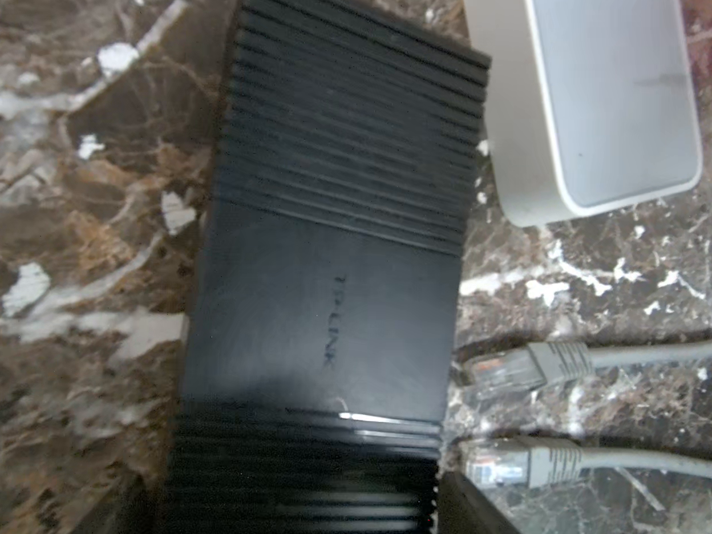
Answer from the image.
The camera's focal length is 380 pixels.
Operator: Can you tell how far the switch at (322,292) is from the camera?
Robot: 86 mm.
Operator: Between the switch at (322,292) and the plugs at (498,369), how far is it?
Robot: 74 mm.
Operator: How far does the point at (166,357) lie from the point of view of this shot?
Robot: 93 mm.
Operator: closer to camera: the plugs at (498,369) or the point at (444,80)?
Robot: The point at (444,80).
